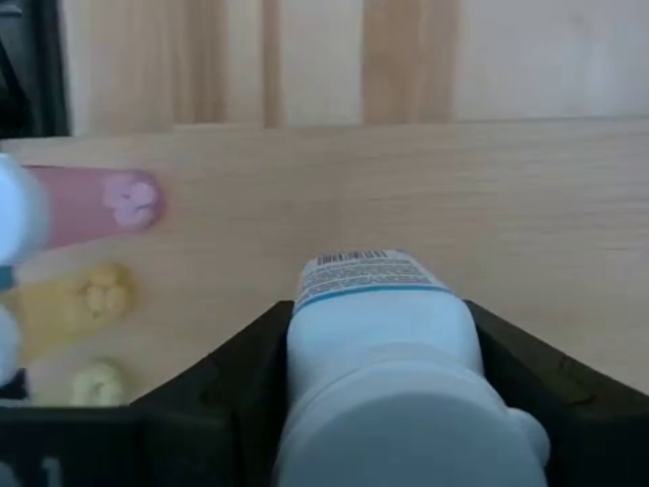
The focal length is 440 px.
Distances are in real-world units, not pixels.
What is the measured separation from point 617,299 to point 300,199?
4.22 inches

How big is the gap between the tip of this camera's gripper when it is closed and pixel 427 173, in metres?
0.058

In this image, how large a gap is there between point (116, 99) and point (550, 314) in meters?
0.205

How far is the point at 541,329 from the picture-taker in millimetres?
143

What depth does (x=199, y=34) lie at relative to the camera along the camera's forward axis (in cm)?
19.6

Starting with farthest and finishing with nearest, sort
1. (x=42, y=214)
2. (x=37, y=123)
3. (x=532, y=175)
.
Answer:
(x=37, y=123)
(x=532, y=175)
(x=42, y=214)

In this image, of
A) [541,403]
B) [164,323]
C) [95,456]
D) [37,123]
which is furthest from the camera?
[37,123]

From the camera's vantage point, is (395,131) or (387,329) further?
(395,131)

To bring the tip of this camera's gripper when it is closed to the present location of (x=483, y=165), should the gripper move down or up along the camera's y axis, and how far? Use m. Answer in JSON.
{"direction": "up", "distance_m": 0.044}

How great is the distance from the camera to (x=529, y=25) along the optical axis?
170mm

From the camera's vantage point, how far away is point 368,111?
0.613ft

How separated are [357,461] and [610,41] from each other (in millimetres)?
184

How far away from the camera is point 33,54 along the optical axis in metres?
0.211

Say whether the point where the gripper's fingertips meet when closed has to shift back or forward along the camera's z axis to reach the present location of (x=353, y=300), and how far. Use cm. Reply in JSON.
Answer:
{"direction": "back", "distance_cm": 2.7}

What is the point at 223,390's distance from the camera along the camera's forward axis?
2.51 inches

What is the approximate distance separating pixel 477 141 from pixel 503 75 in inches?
2.18

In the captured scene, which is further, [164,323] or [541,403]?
[164,323]

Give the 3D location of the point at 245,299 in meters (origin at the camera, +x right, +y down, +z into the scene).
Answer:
(-0.029, 0.020, 0.161)

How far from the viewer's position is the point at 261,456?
75 millimetres

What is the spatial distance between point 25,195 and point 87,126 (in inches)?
4.99

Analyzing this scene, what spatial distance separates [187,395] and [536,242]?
0.119 meters

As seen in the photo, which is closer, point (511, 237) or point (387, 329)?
point (387, 329)

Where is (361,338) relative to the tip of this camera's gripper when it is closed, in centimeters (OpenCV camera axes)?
(-0.6, -0.3, -3.2)

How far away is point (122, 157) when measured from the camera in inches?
6.40

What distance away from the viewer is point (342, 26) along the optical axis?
0.184 m

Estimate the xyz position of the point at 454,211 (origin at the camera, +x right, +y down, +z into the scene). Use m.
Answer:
(0.043, -0.010, 0.143)

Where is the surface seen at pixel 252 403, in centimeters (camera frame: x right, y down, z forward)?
(-1.1, 2.5, 6.8)
